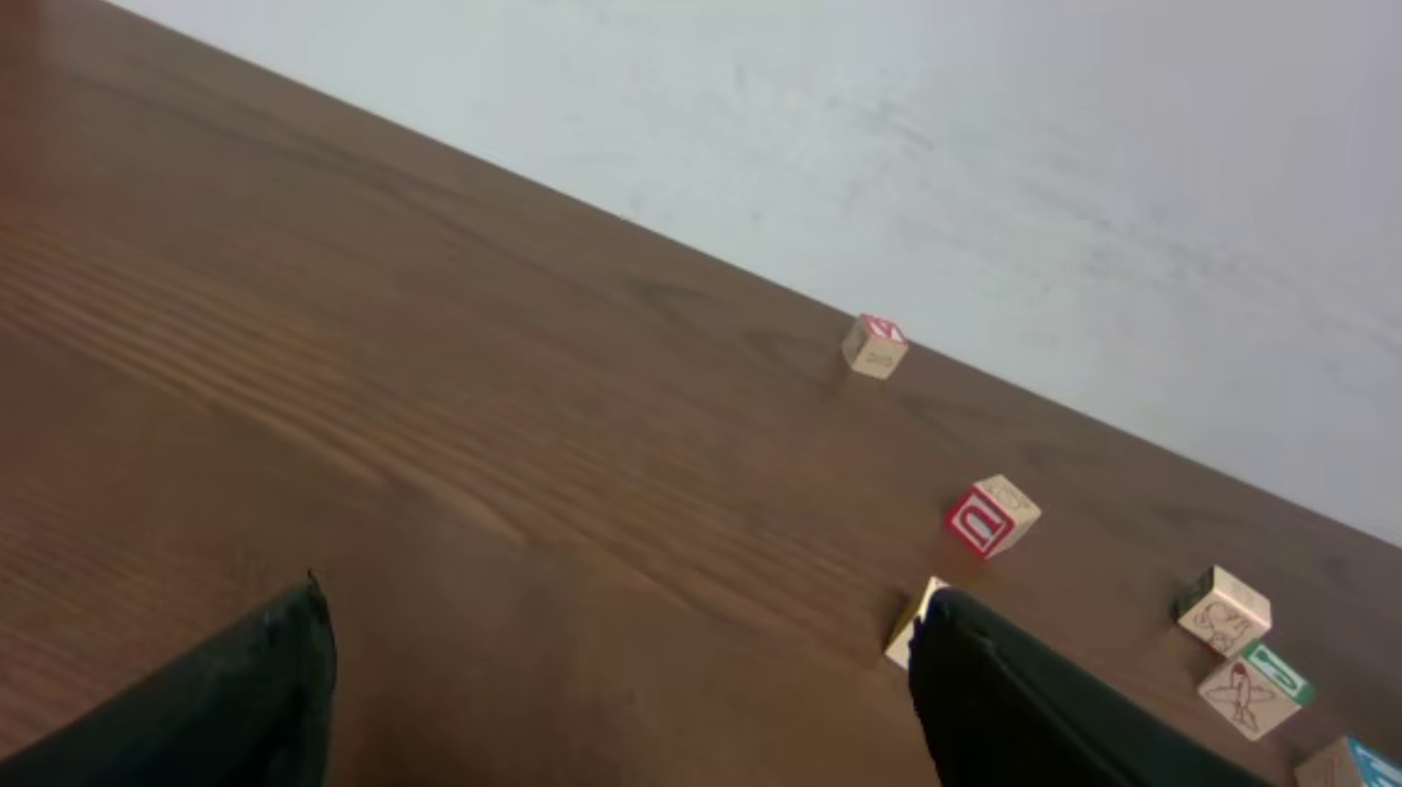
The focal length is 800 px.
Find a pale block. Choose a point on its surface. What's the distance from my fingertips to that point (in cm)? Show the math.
Where the fingertips would meet: at (618, 630), depth ≈ 9.5 cm
Pale block: at (1224, 612), depth ≈ 41.3 cm
Ahead = object depth − fingertip depth = 41.3 − 9.5 = 31.8 cm
Right of the fingertips ≈ 31.6 cm
Down from the fingertips ≈ 10.5 cm
Straight-line distance = √(ahead² + right² + down²) = √(31.8² + 31.6² + 10.5²) = 46.0 cm
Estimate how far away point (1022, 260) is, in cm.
57.3
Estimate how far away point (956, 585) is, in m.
0.391
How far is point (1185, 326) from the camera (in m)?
0.574
